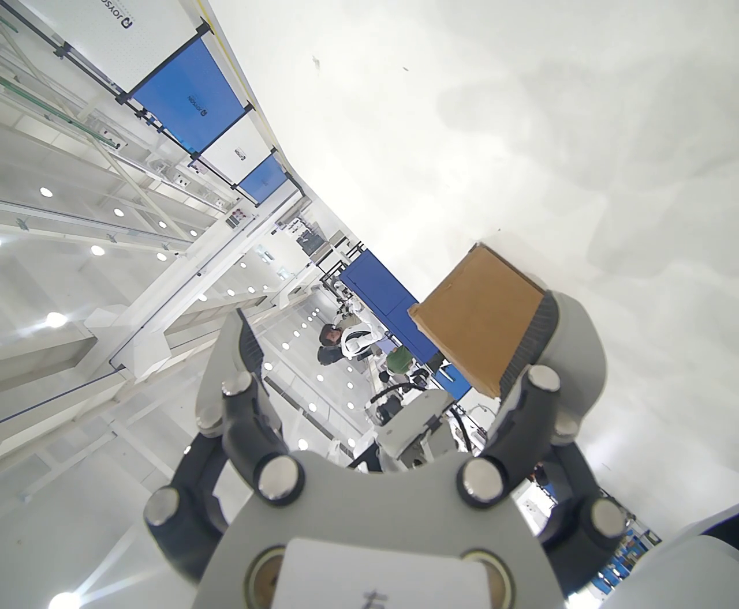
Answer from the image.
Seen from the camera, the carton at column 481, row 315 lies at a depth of 0.203 m.
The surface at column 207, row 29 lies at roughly 2.688 m from the camera.
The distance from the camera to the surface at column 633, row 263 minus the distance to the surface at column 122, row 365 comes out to -3.539 m.
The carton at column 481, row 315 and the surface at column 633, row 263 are 0.093 m apart.
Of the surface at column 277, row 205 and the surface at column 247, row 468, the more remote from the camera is the surface at column 277, row 205.
